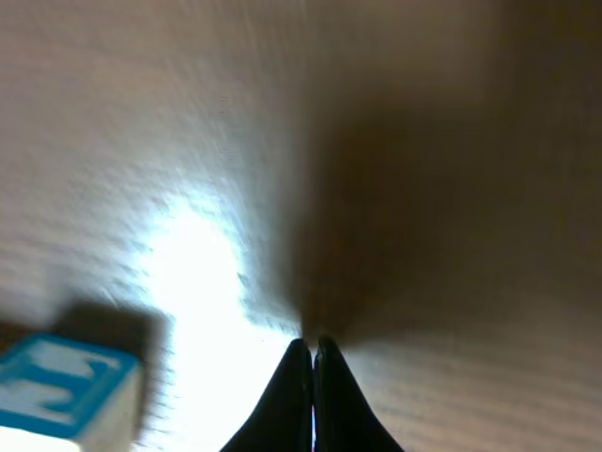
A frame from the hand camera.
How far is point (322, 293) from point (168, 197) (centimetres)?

4.3 cm

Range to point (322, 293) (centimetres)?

9.8 cm

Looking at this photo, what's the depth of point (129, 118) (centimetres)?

9.1 cm

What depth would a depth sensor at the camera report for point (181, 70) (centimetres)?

8.7 cm

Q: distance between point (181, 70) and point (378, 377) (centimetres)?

8.6 cm

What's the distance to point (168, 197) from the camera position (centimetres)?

9.5 cm

